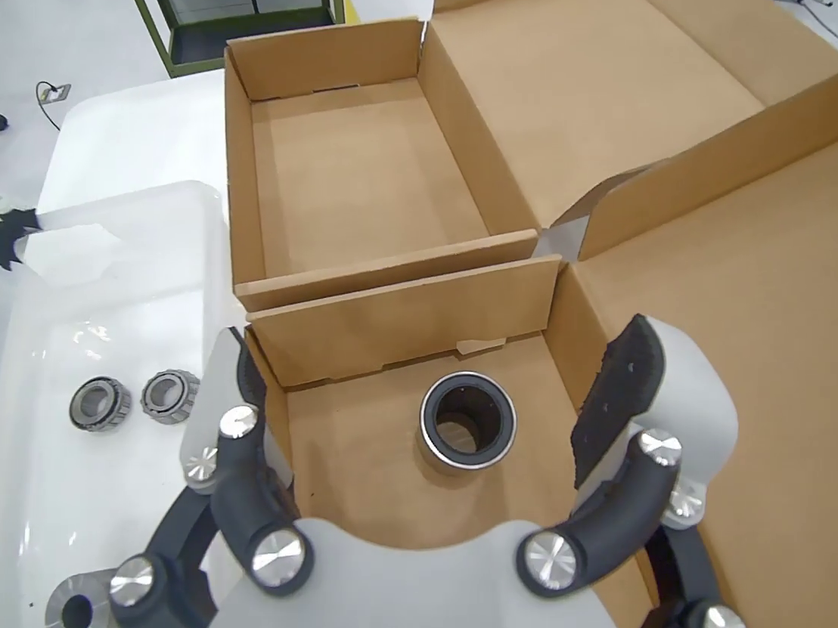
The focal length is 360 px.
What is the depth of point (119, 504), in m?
0.228
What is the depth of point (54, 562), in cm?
21.0
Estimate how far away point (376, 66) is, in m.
0.409
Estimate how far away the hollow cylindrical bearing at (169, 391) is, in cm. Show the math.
Actual span ~ 3.6 cm
Edge pixels: (160, 422), (176, 370)
Apparent span = sqrt((176 - 160)**2 + (422 - 370)**2) = 54 px
Depth = focal length * actual span / apparent span = 360 * 3.6 / 54 = 24.0 cm
